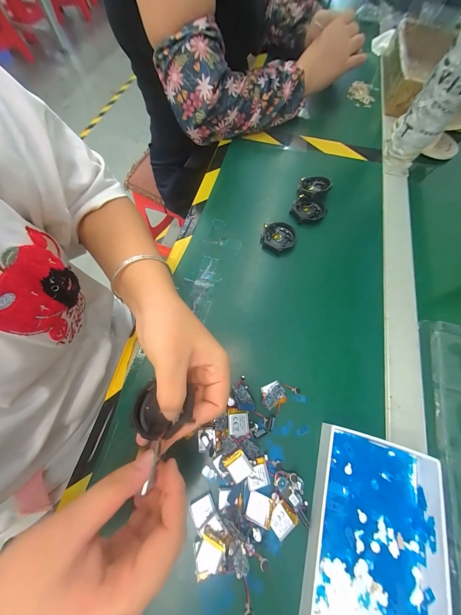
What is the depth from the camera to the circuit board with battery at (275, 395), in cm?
23.2
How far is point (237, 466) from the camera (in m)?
0.200
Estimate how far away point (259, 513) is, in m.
0.194
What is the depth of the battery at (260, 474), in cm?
20.7
